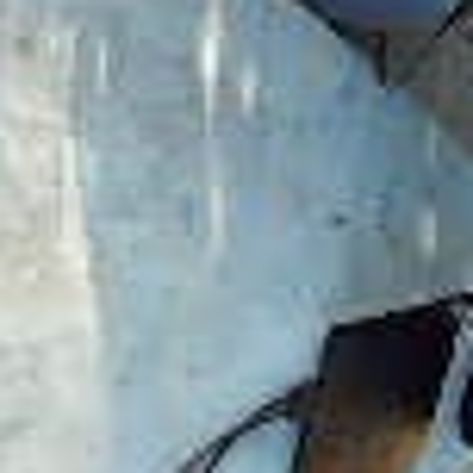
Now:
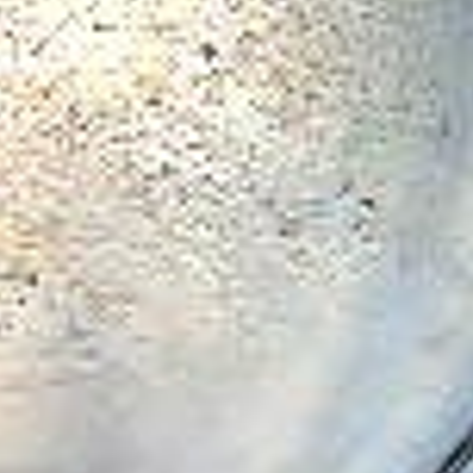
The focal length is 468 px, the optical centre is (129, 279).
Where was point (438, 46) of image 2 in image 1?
out of view
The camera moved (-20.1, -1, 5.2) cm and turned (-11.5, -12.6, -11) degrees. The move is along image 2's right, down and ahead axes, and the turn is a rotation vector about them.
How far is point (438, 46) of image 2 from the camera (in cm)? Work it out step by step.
Same point in image 1: out of view, so can't triangulate
Depth ≈ 16.0 cm
